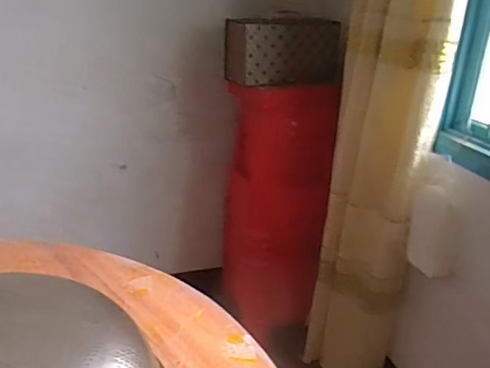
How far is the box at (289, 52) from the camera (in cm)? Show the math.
Opposite edges: (224, 52), (339, 52)
True size ≈ 40.4 cm
Size in pixels = 339 - 224 = 115 px
Focal length ≈ 500 px
Depth = focal length × true size / size in pixels = 500 × 40.4 / 115 = 175.7 cm
